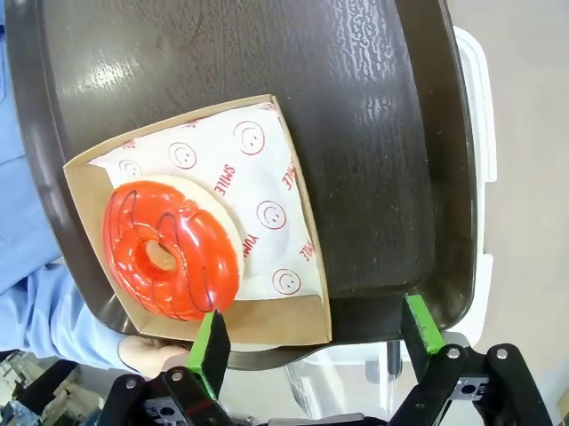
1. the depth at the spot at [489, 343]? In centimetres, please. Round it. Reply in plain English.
From the lens, the spot at [489, 343] is about 43 centimetres away.
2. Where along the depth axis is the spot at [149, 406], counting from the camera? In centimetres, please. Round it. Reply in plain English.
Along the camera's viewing axis, the spot at [149, 406] is 8 centimetres out.
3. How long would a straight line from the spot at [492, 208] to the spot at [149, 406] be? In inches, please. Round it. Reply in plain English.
distance from the spot at [492, 208] to the spot at [149, 406] is roughly 16 inches
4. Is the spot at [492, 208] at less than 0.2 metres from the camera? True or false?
False
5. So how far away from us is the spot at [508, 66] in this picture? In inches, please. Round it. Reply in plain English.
The spot at [508, 66] is at a depth of 11 inches.
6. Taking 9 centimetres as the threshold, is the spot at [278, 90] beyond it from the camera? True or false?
True
